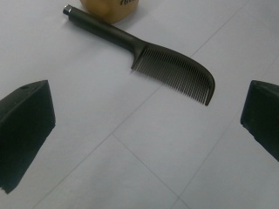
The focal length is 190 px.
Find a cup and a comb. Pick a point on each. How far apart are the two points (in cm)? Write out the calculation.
Cup: at (109, 9), depth ≈ 23.7 cm
Comb: at (156, 54), depth ≈ 24.4 cm
Offset in the image plane ≈ 8.1 cm
Depth offset = 24.4 - 23.7 = 0.7 cm
Straight-line distance = √(offset in the image plane² + depth offset²) = √(8.1² + 0.7²) = 8.1 cm
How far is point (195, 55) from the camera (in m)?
0.263
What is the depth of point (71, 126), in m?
0.200
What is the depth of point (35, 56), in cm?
22.9
